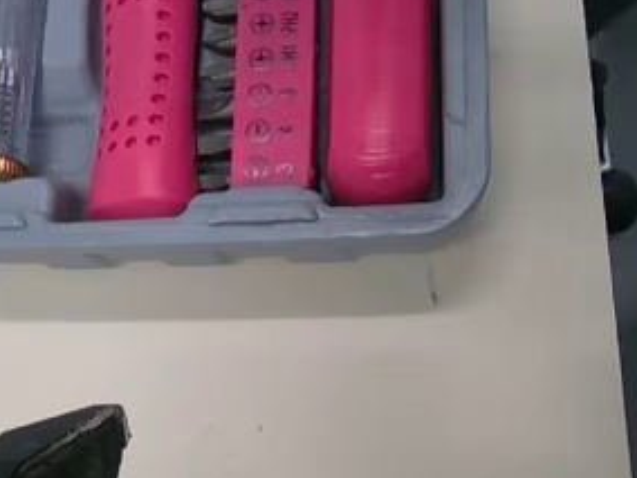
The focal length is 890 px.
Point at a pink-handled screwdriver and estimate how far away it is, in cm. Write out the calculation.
Position in the image: (380, 160)
Opposite edges: (333, 6), (431, 6)
Size in pixels = 431 - 333 = 98 px
True size ≈ 2.0 cm
Depth = focal length * true size / size in pixels = 890 * 2.0 / 98 = 18.2 cm
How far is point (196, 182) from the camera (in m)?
0.176
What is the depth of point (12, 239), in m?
0.170
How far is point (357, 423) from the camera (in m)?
0.174
